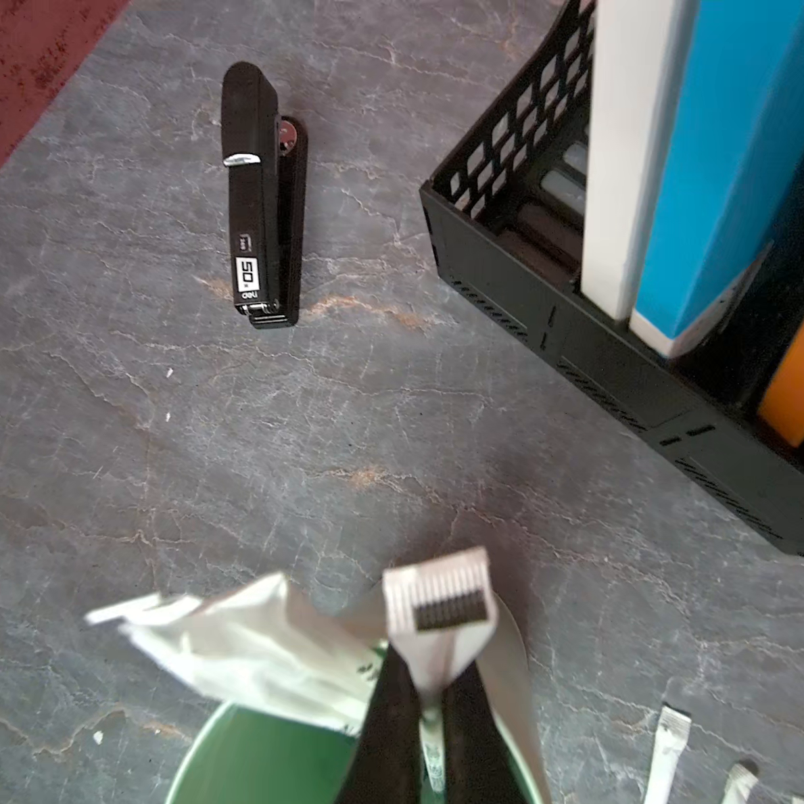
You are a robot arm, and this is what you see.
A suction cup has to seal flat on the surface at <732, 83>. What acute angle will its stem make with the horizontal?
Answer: 1°.
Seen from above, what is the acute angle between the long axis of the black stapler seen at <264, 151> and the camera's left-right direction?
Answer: 89°.
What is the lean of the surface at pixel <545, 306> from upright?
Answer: 0°.
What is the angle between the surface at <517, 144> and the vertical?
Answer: 4°.
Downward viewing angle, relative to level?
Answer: 74°.
